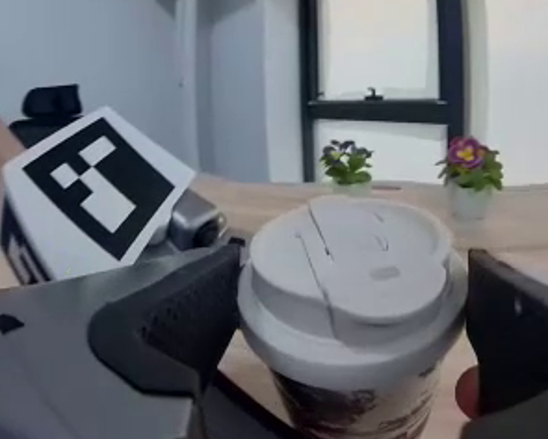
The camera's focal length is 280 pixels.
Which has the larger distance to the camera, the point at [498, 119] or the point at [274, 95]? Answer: point at [274, 95]
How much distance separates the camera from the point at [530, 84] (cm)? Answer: 69
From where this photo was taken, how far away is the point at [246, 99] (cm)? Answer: 162
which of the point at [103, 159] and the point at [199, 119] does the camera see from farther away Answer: point at [199, 119]
